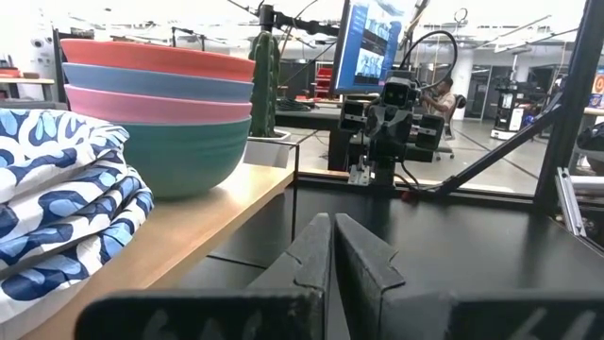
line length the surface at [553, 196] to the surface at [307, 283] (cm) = 83.4
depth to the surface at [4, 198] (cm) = 9.4
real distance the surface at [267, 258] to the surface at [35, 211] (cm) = 38.9
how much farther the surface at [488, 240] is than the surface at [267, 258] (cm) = 8.3
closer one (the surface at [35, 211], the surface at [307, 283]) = surface at [307, 283]
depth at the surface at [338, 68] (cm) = 104.2
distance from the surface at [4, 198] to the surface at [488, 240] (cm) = 63.5
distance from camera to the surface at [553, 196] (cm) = 67.9
